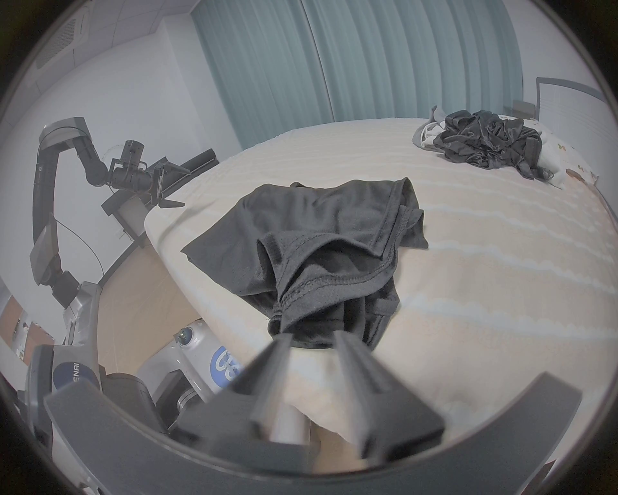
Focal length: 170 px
The surface at 309,226 and the surface at 193,360 are 386 millimeters apart.
As the crow flies, the surface at 349,147 to the surface at 314,228 is 433 millimeters.
The range from the camera to the surface at 193,360 is 280 millimeters.
In this image, the depth of the surface at 370,314 is roughly 123 millimeters.
Measured from the camera, the surface at 349,147 is 474 millimeters away.
